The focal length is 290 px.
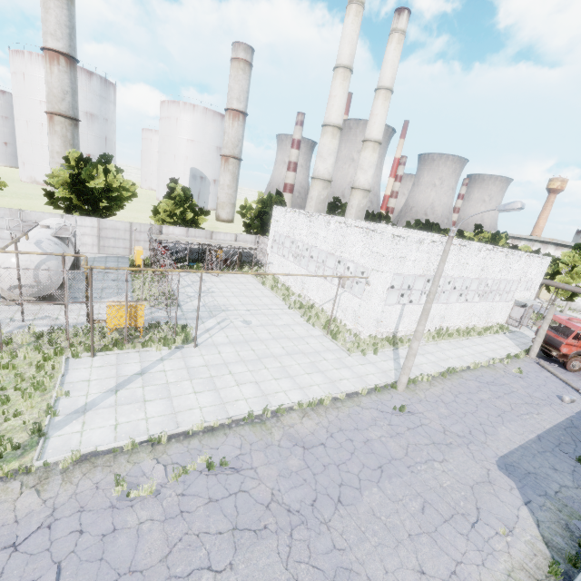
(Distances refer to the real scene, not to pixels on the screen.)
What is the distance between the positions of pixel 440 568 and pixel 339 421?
218 inches

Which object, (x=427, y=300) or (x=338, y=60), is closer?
(x=427, y=300)

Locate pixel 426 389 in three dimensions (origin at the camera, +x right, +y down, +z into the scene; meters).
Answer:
(7.75, 5.68, 16.59)

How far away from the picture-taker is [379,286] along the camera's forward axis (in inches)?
810

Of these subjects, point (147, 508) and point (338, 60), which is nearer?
point (147, 508)

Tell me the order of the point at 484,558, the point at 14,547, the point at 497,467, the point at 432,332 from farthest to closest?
the point at 432,332
the point at 497,467
the point at 484,558
the point at 14,547

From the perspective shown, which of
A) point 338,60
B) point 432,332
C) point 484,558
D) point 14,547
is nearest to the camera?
point 14,547

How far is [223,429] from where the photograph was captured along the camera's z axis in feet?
36.9

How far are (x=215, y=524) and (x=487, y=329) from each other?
30.2 metres

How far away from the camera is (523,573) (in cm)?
824

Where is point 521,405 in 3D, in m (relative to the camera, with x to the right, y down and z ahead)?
(13.38, 6.65, 16.83)

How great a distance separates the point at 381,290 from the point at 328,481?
45.2ft

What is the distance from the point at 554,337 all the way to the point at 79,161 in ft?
152

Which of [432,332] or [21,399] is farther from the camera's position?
[432,332]

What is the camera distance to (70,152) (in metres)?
30.2

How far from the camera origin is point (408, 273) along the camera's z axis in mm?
21625

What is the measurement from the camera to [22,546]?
22.5 ft

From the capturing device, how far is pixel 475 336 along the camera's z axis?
88.2 ft

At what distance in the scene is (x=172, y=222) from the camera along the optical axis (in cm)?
3434

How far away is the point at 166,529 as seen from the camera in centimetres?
770

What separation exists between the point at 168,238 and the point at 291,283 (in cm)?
1326

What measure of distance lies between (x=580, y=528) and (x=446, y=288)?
98.9 feet

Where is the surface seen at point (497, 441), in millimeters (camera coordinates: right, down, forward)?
(9590, 6988, 13430)
